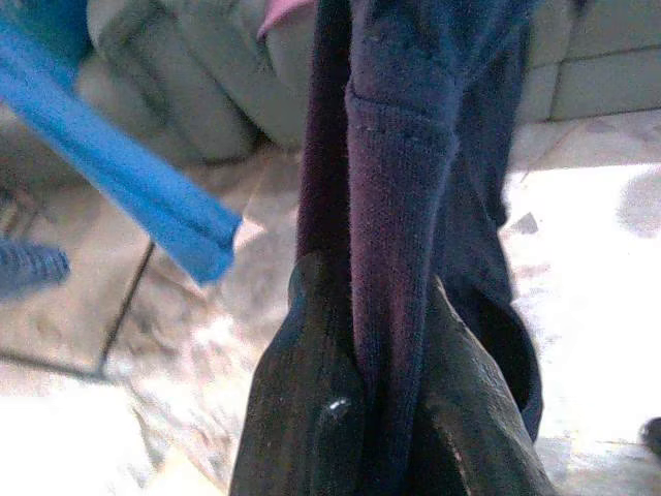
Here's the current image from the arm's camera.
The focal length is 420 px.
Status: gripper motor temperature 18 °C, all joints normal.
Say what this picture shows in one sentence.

A dark gripper holds a piece of dark navy or purplish fabric above a pale, patterned floor, with blue cloth-like items hanging at the left.

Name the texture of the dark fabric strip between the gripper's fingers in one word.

Ribbed

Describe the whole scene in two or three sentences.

Dark fabric with a ribbed section and a seam hangs down between the dark fingers of a gripper. Blurry blue items hang at the left, and a greyish-green upholstered-looking surface with a bit of pink on it is in the background. The floor is pale with irregular patches, and bright light washes out parts of it.

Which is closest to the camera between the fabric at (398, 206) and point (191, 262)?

the fabric at (398, 206)

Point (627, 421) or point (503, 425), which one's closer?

point (503, 425)

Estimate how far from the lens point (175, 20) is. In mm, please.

828 mm

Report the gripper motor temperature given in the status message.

18 °C

